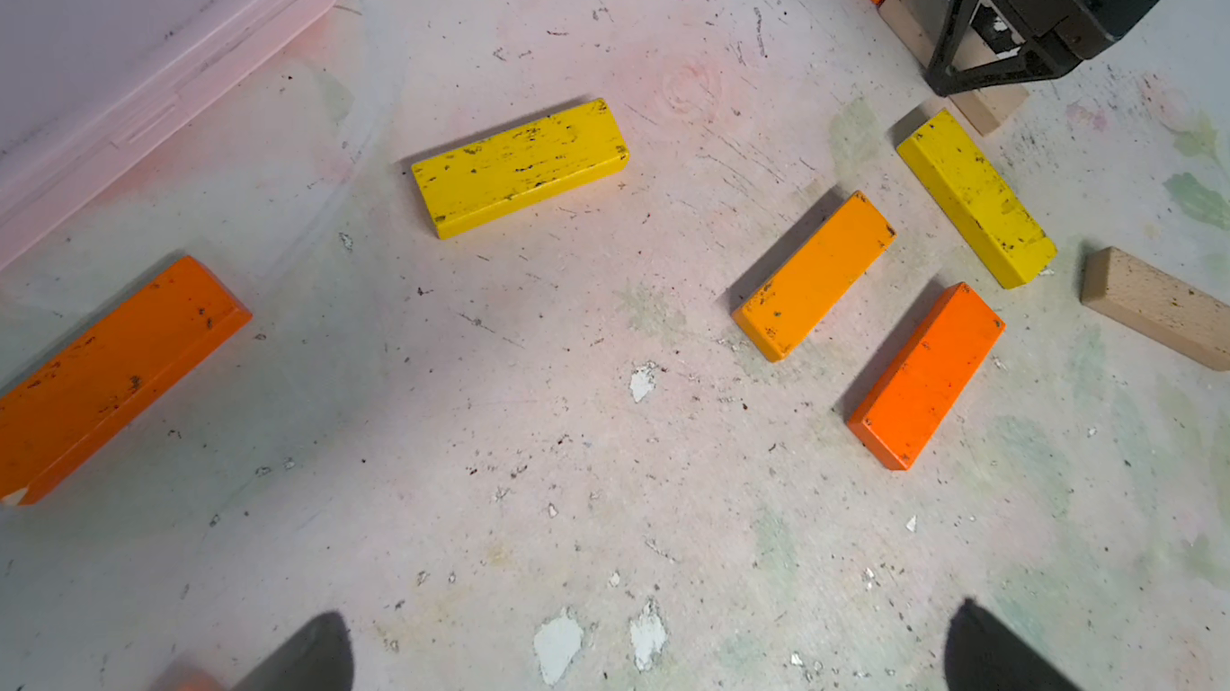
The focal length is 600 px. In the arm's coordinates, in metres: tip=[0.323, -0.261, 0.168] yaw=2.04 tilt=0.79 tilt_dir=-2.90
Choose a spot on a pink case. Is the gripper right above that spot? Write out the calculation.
Pink case: at (39, 55)
Where the gripper would land: (562, 528)
Offset right in the picture ≈ -0.193 m
Offset up in the picture ≈ 0.153 m
Picture right, in the arm's axes = (cos(yaw), sin(yaw)) = (cos(2.04), sin(2.04)) = (-0.452, 0.892)
Picture up, in the arm's axes = (-sin(yaw), cos(yaw)) = (-0.892, -0.452)
Move = offset right * picture right + offset up * picture up = -0.193 * (-0.452, 0.892) + 0.153 * (-0.892, -0.452) = (-0.049, -0.241) m
Goal = tip + move = (0.323, -0.261) + (-0.049, -0.241) = (0.274, -0.502) m
Length of the move = sqrt((-0.049)^2 + (-0.241)^2) = 0.246 m
Lined up (within 0.02 m)? 0.246 >= 0.02, so no
